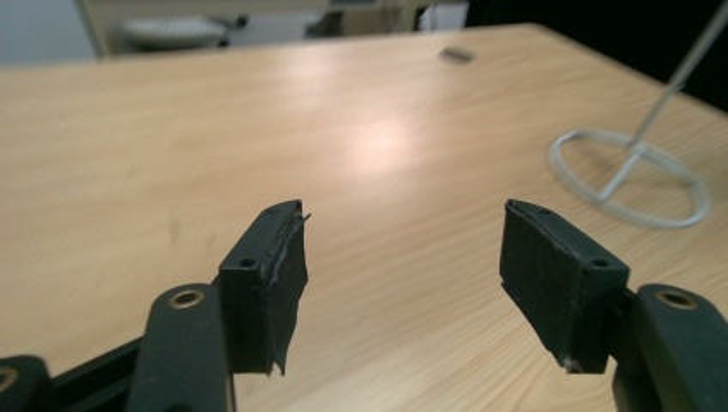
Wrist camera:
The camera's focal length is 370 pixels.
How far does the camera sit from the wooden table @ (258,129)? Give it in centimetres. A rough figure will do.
About 34 cm
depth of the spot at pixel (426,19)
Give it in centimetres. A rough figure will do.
About 180 cm
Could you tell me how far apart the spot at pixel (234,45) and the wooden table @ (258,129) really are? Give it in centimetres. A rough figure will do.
About 179 cm
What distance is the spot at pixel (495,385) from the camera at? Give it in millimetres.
About 195 mm
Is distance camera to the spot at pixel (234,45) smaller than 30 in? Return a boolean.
False
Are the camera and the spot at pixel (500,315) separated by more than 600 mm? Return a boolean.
False
